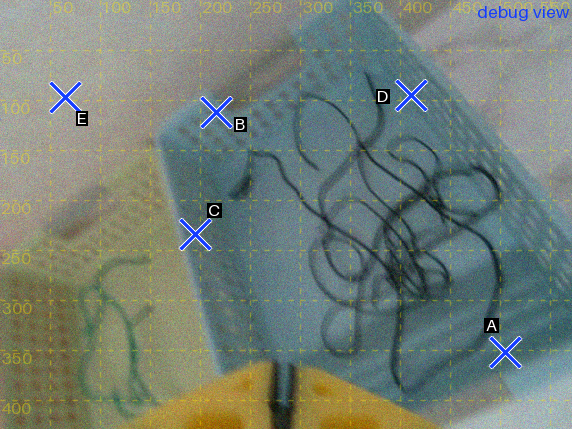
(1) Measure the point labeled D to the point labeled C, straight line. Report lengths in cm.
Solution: 20.5
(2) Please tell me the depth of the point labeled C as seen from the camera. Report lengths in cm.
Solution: 32.7
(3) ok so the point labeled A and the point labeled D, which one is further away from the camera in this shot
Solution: point labeled D
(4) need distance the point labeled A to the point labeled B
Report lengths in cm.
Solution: 28.5
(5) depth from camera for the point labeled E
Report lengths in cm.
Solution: 35.1
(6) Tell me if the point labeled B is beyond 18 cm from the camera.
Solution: Yes.
